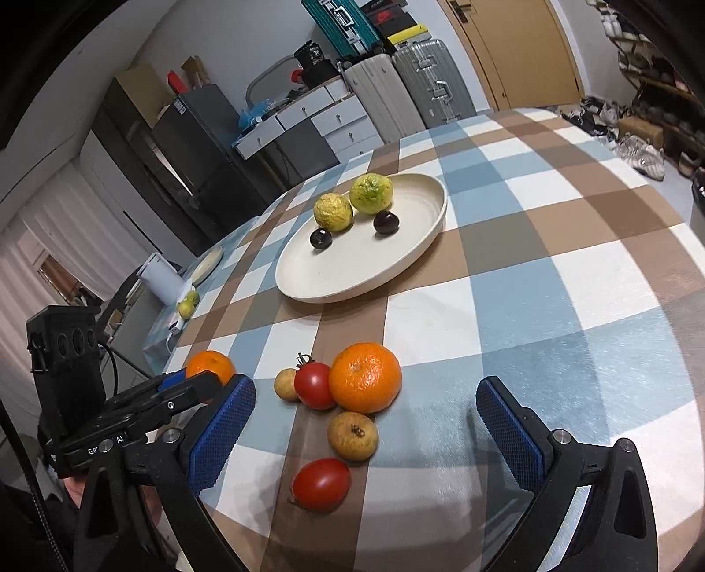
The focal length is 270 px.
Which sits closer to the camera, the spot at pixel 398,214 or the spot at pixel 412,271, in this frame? The spot at pixel 412,271.
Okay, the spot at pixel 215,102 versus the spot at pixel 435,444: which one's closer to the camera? The spot at pixel 435,444.
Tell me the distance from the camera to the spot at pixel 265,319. 0.289 meters.
